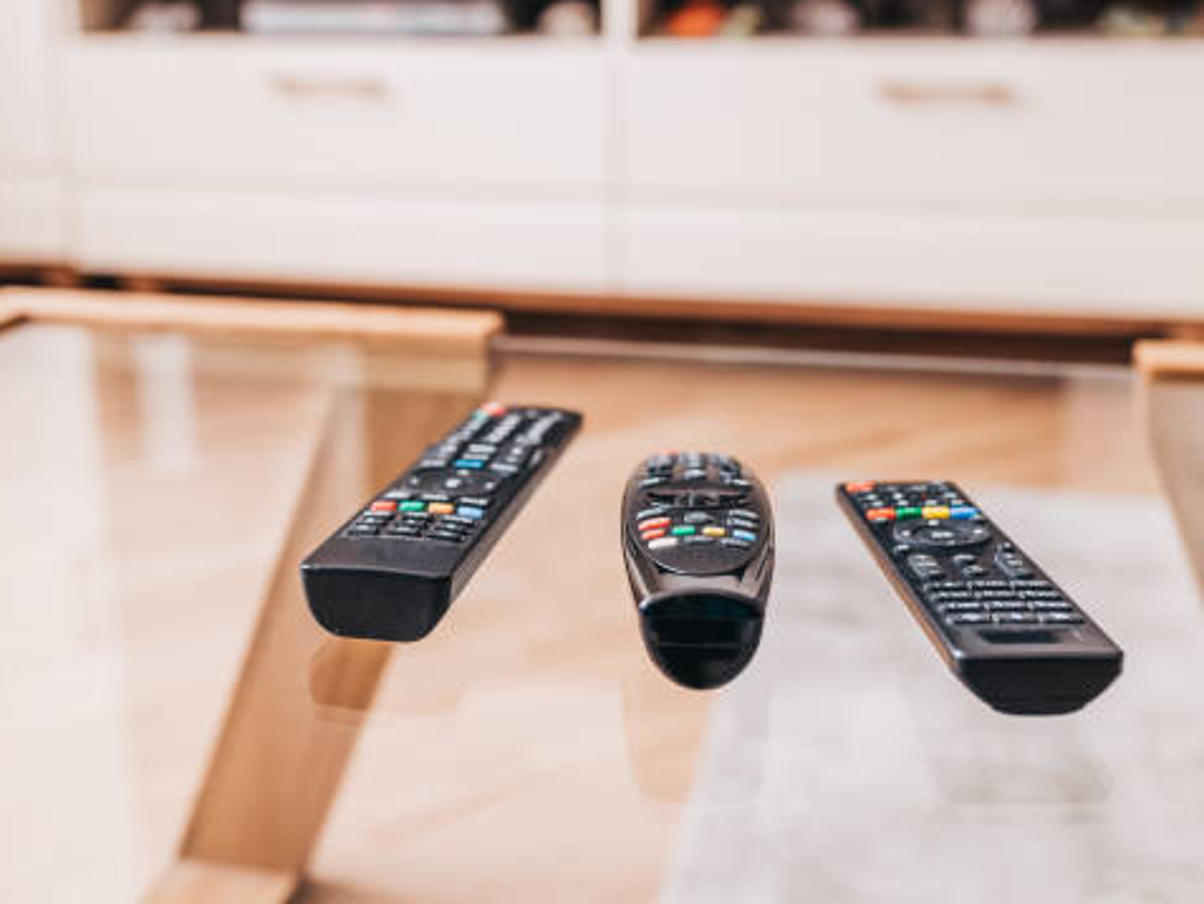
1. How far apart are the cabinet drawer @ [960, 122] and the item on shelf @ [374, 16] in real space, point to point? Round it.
0.8 meters.
